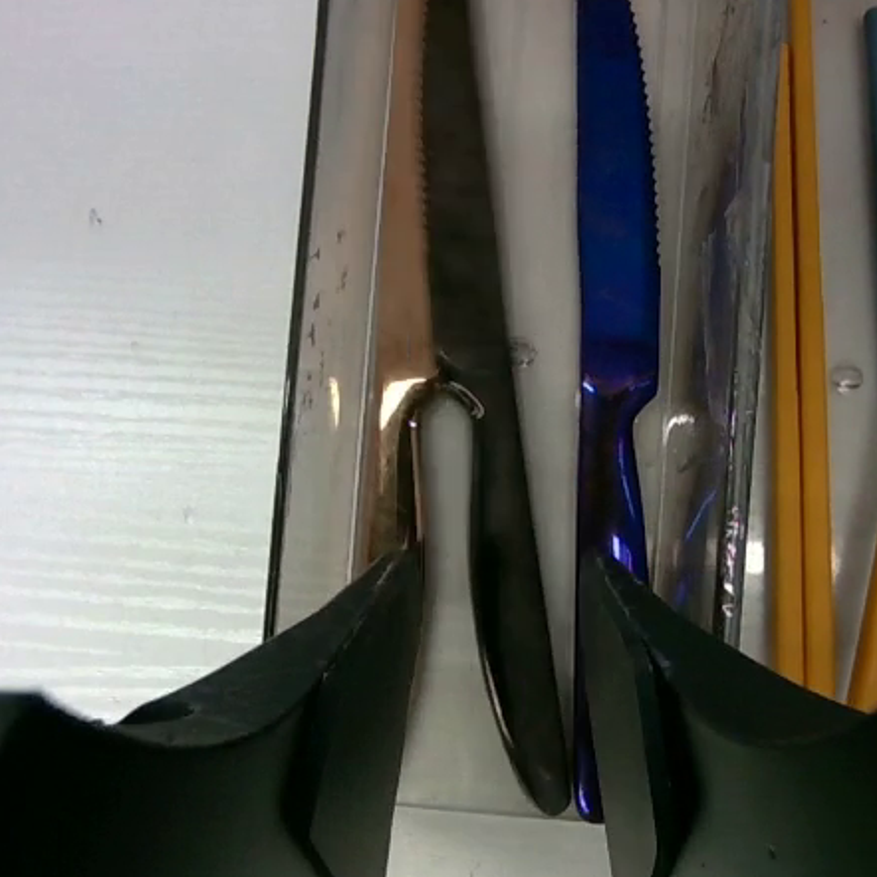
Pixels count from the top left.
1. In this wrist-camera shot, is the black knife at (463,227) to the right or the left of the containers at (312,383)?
Right
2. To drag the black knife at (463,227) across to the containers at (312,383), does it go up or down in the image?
Down
